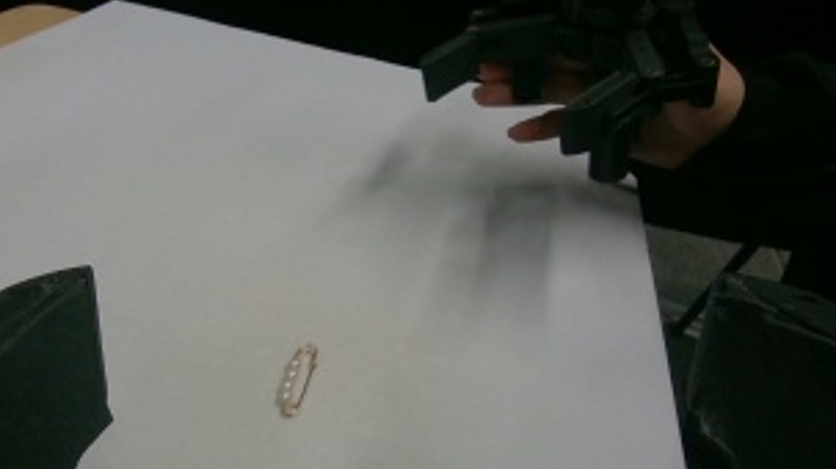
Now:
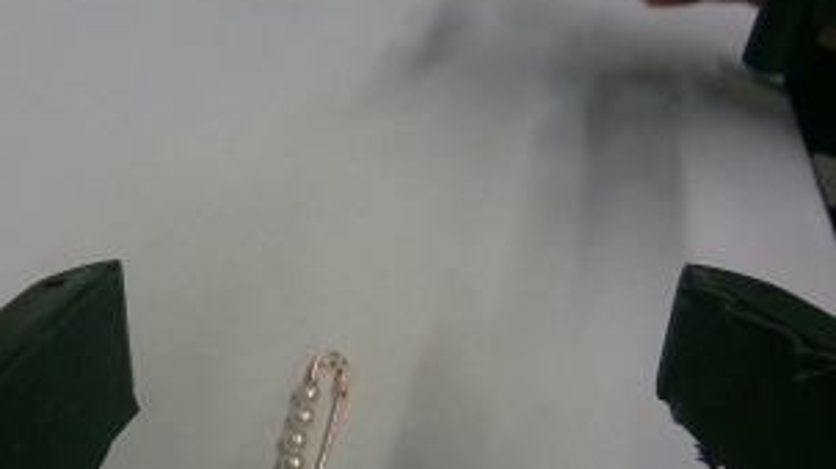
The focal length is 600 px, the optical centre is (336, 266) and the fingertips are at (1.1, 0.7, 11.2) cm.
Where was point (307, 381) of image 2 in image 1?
[294, 358]
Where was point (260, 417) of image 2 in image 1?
[263, 378]
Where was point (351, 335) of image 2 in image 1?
[321, 337]
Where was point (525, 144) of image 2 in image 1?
[441, 234]
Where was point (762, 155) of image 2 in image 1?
[612, 237]
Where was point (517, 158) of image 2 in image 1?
[435, 242]
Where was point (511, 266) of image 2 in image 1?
[426, 303]
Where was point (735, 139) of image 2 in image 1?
[593, 226]
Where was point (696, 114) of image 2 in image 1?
[567, 210]
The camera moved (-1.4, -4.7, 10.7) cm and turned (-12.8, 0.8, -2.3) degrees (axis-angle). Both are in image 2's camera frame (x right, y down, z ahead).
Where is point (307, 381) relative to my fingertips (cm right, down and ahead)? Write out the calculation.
Match in image 1: (294, 358)
Lens distortion: small
With the camera's turn undone = (294, 358) rotated by (12.8, -0.8, 2.3) degrees = (285, 221)
Disparity in y = 221 - 381 = -160 px
Pixels from centre = 221 - 266 = -45 px
Depth = (focal length × move down - pixels from centre × move ahead) / disparity = (600 × (-4.7) - (-45) × 10.7) / (-160) = (-2820 - (-481.5)) / (-160) = -2338.5 / (-160) = 14.6 cm
Right of the camera = (x - centre x) × depth / focal length = (307 - 336) × 14.6 / 600 = -0.7 cm
Down from the camera = (y - centre y) × depth / focal length = (381 - 266) × 14.6 / 600 = 2.8 cm
From the fingertips = (right, down, depth) - fingertips = (-0.7, 2.8, 14.6) - (1.1, 0.7, 11.2) = (-1.8, 2.1, 3.4) cm
Between the fingers? no
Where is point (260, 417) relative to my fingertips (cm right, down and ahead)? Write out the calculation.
Match in image 1: (263, 378)
Lens distortion: small
With the camera's turn undone = (263, 378) rotated by (12.8, -0.8, 2.3) degrees = (254, 240)
Disparity in y = 240 - 417 = -177 px
Pixels from centre = 240 - 266 = -26 px
Depth = (focal length × move down - pixels from centre × move ahead) / disparity = (600 × (-4.7) - (-26) × 10.7) / (-177) = (-2820 - (-278.2)) / (-177) = -2541.8 / (-177) = 14.4 cm
Right of the camera = (x - centre x) × depth / focal length = (260 - 336) × 14.4 / 600 = -1.8 cm
Down from the camera = (y - centre y) × depth / focal length = (417 - 266) × 14.4 / 600 = 3.6 cm
From the fingertips = (right, down, depth) - fingertips = (-1.8, 3.6, 14.4) - (1.1, 0.7, 11.2) = (-2.9, 2.9, 3.2) cm
Between the fingers? no
